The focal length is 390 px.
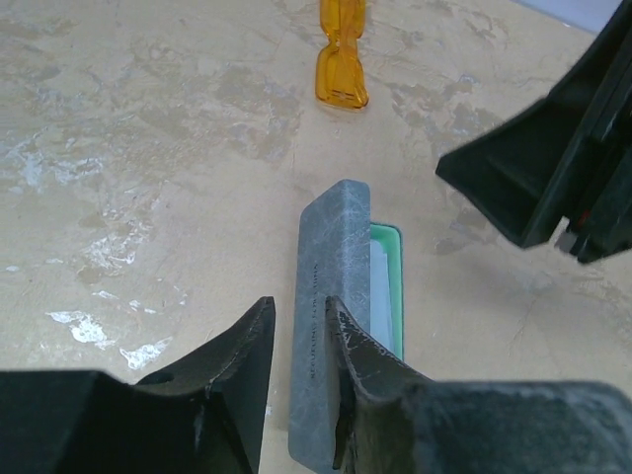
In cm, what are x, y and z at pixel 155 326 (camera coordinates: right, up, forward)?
(-10.8, -5.6, 25.0)

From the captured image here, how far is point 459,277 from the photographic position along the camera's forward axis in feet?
1.058

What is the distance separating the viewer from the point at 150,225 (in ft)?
0.876

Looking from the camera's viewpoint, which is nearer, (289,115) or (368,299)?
(368,299)

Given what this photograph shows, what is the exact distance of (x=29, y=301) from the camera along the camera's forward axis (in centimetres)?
23.4

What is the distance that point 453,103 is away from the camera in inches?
14.93

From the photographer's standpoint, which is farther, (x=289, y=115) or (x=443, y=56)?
(x=443, y=56)

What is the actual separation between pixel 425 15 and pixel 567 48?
0.193 m

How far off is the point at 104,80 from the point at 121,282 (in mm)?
157

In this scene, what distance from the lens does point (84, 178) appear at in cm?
26.4

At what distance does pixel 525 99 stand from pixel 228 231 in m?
0.348

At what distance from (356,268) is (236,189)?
13.0 cm

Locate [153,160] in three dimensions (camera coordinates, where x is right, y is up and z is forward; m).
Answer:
(-0.123, 0.059, 0.281)

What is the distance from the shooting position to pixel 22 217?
0.809 ft

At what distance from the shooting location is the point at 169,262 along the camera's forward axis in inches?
10.38

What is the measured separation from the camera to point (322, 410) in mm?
200

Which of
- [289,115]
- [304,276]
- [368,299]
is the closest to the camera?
[368,299]

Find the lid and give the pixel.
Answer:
(326, 296)
